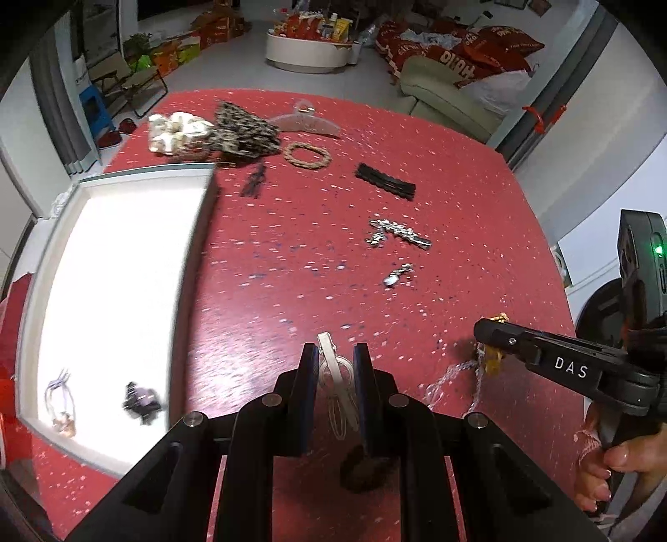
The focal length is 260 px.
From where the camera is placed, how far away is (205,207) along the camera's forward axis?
211 mm

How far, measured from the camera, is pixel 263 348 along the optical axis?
0.195 meters

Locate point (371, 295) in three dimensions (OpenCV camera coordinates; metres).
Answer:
(0.033, 0.010, 0.237)

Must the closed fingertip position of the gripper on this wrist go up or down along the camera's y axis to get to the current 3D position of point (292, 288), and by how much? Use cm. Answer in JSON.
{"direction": "up", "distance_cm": 3.1}

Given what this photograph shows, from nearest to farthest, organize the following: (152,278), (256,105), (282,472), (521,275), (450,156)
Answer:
(282,472) < (152,278) < (521,275) < (256,105) < (450,156)

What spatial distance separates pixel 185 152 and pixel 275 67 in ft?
7.559

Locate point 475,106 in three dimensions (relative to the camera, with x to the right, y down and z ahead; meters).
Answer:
(0.622, -0.797, 0.816)

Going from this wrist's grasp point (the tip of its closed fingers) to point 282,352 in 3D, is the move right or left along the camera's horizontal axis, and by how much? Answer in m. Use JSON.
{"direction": "left", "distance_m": 0.043}

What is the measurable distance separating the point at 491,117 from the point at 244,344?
1293mm

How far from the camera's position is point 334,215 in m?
0.268

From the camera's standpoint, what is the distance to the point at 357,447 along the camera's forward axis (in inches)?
6.93

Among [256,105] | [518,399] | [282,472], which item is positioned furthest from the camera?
[256,105]

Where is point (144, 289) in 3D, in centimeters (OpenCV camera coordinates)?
(-17.3, 0.4, 18.5)

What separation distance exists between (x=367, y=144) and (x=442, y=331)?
28.4 cm

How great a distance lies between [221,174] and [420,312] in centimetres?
26.8

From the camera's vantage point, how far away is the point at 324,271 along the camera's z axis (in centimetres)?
23.7

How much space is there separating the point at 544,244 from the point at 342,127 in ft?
1.383

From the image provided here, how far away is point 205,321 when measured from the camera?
192mm

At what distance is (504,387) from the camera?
0.225 metres

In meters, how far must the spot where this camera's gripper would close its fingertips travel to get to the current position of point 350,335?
0.087

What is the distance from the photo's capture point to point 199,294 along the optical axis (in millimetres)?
200

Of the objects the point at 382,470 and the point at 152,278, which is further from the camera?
the point at 152,278

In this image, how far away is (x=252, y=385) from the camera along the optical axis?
0.593ft

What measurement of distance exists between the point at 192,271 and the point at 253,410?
0.532 ft

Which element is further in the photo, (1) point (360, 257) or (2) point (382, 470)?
(1) point (360, 257)

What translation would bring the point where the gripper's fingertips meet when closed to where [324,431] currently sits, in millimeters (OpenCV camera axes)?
(-9, 79, 47)
